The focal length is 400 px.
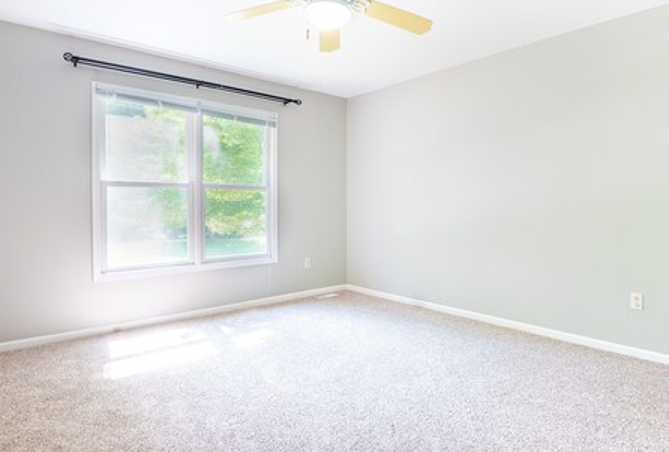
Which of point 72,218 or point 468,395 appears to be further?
point 72,218

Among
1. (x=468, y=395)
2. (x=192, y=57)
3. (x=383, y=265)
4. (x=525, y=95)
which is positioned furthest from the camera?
(x=383, y=265)

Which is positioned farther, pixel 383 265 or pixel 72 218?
pixel 383 265

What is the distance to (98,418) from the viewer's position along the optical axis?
2259 millimetres

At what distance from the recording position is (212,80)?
4.19 metres

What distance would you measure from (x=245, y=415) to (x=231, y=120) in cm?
303

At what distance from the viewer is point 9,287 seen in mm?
3388

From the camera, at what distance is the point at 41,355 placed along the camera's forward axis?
3.24 meters

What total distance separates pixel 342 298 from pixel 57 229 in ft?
8.89

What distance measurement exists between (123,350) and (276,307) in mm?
1510

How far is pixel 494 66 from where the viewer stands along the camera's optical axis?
11.5 feet

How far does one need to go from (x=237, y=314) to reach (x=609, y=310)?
330 centimetres

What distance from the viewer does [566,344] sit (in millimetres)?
2970

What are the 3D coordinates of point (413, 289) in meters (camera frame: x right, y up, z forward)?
(0.89, -0.69, 4.38)

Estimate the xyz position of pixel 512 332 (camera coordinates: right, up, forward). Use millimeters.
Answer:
(1539, -915, 3312)

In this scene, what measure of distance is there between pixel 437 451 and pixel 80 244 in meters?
3.23

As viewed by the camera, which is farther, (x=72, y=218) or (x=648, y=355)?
(x=72, y=218)

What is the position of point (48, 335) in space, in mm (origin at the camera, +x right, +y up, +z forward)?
(-2193, -854, 3519)

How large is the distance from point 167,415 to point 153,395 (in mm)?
290

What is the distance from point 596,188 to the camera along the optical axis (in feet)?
9.35

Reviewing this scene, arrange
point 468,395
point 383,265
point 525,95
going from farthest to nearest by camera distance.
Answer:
1. point 383,265
2. point 525,95
3. point 468,395

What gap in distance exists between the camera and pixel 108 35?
351 centimetres

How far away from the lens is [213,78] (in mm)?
4197
